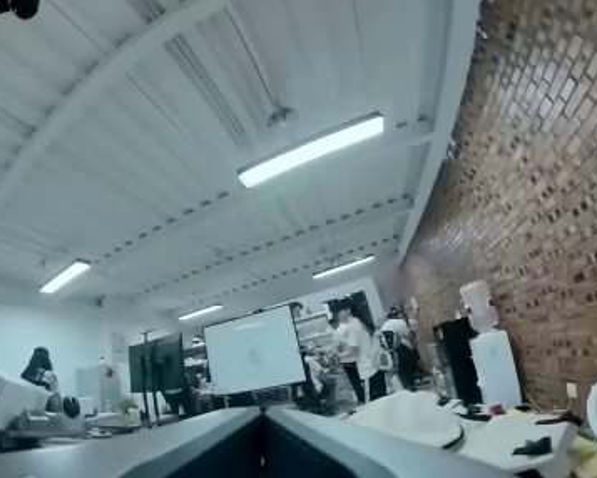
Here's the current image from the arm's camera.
3.1 ft: is the spot at (370, 71) farther than that from the camera?
Yep
6.3 ft: is the spot at (198, 258) farther than that from the camera?
Yep
4 ft: is the spot at (124, 229) farther than that from the camera?
Yep
